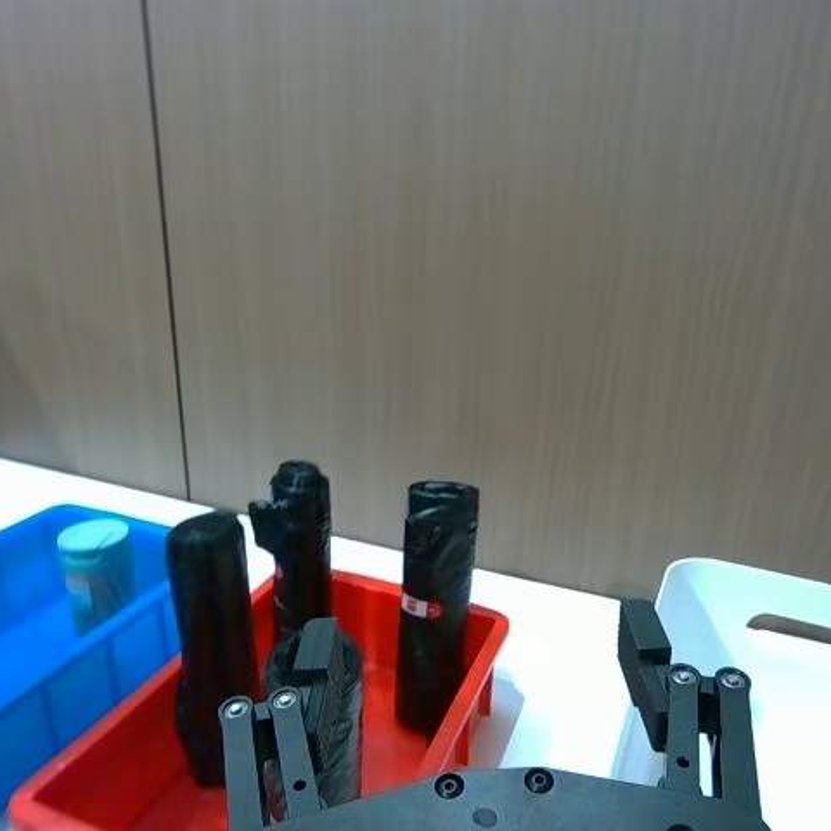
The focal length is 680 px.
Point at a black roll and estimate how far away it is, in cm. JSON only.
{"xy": [208, 566], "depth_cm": 35.8}
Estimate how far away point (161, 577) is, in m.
0.546
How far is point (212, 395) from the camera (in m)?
0.700
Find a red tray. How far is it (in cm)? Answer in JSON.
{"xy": [118, 779], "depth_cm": 36.2}
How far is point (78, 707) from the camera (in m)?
0.415
